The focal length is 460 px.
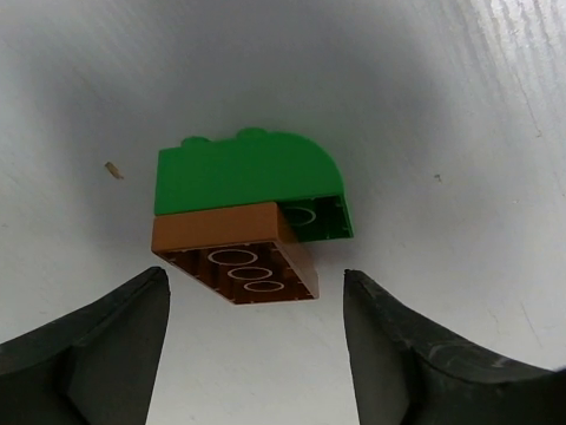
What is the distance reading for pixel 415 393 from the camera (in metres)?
0.071

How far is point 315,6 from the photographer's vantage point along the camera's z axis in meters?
0.114

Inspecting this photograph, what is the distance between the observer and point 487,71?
4.72 inches

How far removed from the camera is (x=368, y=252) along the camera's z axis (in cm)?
15.8

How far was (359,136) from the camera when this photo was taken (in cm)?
13.4

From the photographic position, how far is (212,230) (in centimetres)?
10.8

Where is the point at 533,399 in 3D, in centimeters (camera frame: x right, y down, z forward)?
(2.4, 1.8, 4.3)

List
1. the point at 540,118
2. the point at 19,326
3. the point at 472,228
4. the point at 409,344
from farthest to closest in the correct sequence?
the point at 19,326 > the point at 472,228 > the point at 540,118 > the point at 409,344

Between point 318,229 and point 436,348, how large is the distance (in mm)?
53

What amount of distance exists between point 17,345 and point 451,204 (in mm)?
121

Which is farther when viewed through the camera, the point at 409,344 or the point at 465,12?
the point at 465,12

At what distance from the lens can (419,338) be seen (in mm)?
88

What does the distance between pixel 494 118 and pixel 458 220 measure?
1.36 inches

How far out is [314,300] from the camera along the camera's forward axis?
0.574 feet

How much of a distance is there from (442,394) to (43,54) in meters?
0.130

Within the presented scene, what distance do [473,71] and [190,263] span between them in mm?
89

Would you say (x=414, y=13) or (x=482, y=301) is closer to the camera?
(x=414, y=13)

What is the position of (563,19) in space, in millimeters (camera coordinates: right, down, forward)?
(66, -45, 111)

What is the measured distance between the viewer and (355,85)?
0.411 feet

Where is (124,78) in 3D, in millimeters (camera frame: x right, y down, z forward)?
(-45, -38, 130)

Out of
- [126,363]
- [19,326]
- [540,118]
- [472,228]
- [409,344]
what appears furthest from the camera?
[19,326]

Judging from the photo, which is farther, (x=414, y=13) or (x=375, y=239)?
(x=375, y=239)

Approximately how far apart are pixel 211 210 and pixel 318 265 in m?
0.064
